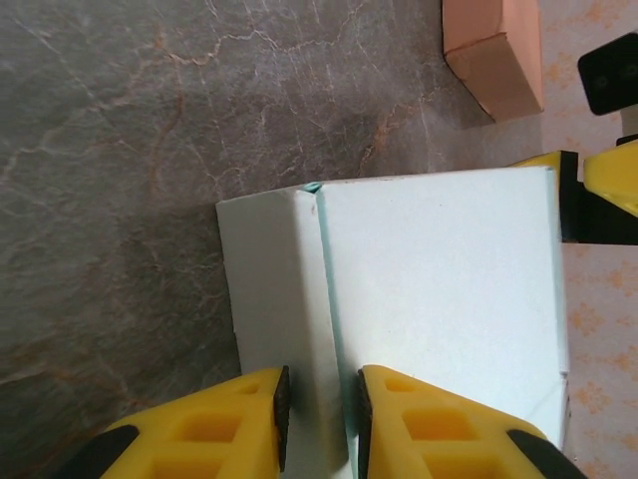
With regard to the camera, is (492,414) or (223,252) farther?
(223,252)

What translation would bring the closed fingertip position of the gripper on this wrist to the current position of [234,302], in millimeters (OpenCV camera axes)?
(-24, -17, 20)

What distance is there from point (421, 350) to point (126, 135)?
94mm

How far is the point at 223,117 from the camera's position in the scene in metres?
0.118

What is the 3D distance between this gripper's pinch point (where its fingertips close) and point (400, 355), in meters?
0.023

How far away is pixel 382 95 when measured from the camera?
19.9cm

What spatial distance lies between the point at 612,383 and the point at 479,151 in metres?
0.567

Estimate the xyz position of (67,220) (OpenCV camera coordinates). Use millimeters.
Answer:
(-53, -4, 83)

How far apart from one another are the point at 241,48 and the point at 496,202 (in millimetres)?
104

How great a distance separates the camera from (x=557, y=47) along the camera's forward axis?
638 millimetres

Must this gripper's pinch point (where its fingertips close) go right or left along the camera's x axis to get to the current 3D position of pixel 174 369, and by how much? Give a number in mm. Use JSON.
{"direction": "left", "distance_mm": 37}

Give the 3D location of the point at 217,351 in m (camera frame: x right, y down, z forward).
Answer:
(-0.027, 0.032, 0.111)

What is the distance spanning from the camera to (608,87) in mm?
247

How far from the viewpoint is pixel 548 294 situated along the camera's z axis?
0.582ft

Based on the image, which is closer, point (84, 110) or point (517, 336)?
point (84, 110)

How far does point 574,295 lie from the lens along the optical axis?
0.654 metres

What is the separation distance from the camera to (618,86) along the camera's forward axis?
0.242m

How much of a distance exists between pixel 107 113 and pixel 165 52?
26 millimetres

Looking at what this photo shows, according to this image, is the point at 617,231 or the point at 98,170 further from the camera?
the point at 617,231

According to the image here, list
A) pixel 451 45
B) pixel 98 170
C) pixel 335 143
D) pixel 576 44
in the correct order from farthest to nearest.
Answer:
pixel 576 44 → pixel 451 45 → pixel 335 143 → pixel 98 170

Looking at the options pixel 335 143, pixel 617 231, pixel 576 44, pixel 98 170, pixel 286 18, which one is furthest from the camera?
pixel 576 44

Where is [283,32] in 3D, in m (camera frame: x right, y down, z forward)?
(-0.011, -0.075, 0.141)

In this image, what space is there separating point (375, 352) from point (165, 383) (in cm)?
5.3

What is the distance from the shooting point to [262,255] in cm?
9.7

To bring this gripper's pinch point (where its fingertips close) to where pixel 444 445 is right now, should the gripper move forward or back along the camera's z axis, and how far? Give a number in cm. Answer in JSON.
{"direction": "back", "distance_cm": 3.5}

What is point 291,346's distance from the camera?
0.301 feet

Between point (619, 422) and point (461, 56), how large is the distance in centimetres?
70.6
